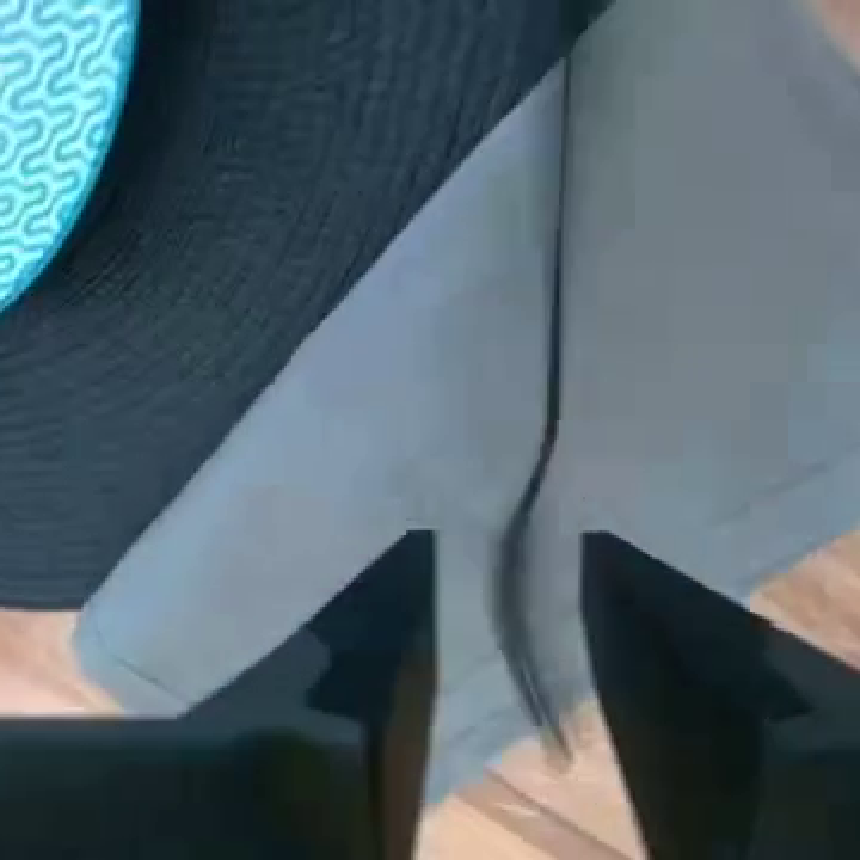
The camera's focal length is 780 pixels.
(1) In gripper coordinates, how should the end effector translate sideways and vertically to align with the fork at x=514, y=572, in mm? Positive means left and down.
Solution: -6, 45
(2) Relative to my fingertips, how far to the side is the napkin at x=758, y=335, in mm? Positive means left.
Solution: -56
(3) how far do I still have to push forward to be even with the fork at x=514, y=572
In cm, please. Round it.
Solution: 8
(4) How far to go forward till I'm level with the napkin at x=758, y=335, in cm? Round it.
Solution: 7
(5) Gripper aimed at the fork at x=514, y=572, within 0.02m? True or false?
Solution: false
